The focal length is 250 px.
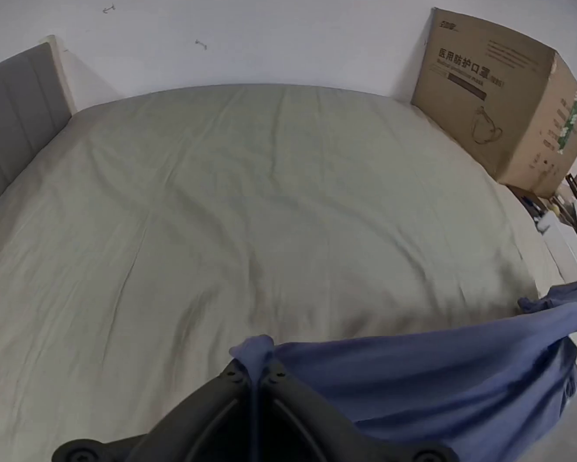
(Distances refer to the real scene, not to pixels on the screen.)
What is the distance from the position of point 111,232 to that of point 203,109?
1.577 ft

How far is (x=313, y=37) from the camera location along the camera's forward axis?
0.78 metres

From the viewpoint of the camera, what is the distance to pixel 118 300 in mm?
241

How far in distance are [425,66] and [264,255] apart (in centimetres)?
116.3

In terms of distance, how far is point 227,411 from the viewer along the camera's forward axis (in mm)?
65

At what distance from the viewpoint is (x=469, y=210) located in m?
0.46

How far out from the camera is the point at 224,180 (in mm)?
407

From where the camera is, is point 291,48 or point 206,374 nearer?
point 206,374

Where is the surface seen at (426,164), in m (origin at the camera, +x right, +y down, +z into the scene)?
(0.349, -0.172, 0.559)

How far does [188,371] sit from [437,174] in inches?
25.02

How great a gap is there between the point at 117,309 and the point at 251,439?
0.24 metres

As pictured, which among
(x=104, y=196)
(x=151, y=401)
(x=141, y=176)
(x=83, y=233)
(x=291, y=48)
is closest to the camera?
(x=151, y=401)

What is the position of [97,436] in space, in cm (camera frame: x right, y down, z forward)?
(-18.2, 20.2, 13.3)

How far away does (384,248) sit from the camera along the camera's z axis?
0.34 m

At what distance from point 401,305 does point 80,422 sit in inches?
15.59

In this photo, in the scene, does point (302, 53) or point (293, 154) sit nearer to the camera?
point (293, 154)

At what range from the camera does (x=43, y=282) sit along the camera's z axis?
0.23m

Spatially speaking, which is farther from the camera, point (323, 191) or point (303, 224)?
point (323, 191)

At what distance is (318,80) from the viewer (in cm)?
91.4

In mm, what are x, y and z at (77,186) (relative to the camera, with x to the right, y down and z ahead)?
(-420, -102, 374)

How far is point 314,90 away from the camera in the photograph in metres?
0.86

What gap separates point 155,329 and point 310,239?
22.7 cm

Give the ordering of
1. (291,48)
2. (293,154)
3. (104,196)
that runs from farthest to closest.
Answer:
(291,48), (293,154), (104,196)
